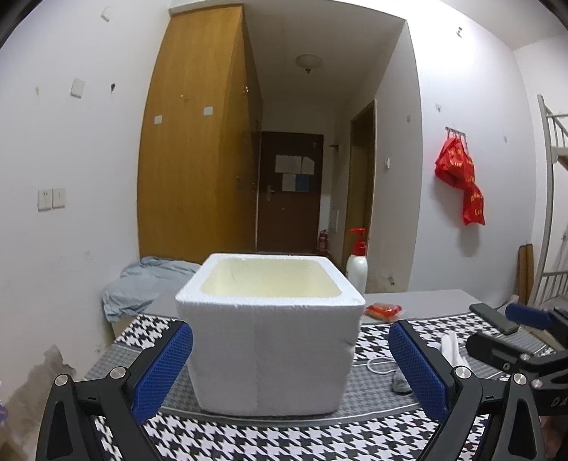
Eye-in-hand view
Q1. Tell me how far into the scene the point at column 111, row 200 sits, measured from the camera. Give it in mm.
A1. 1100 mm.

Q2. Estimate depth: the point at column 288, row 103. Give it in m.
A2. 3.689 m.

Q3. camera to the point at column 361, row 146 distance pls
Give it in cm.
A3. 270.5 cm.

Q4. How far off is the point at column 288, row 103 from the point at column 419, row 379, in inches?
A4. 168.0 in.

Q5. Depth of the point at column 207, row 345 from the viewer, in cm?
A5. 19.5 cm.

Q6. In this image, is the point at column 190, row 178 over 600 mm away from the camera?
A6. Yes.

